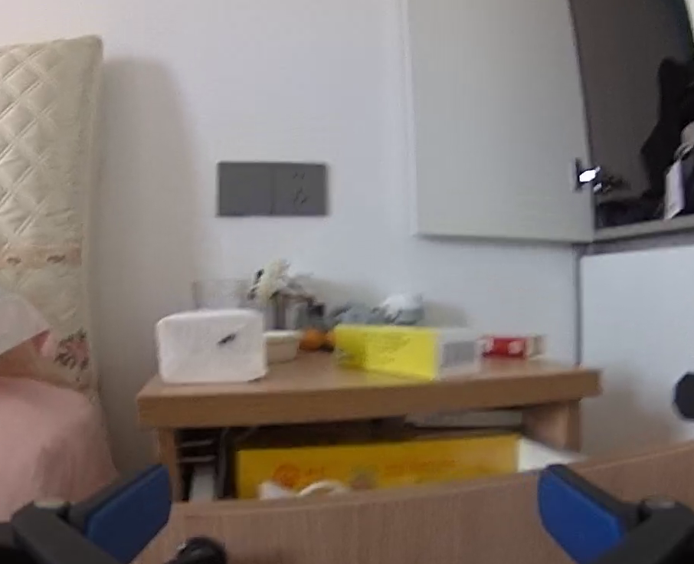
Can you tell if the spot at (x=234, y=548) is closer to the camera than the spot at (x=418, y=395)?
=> yes
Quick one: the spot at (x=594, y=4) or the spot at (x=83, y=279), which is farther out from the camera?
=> the spot at (x=594, y=4)
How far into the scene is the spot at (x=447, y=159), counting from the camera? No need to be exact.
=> 935 mm
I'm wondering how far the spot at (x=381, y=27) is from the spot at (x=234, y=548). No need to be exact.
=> 915 mm
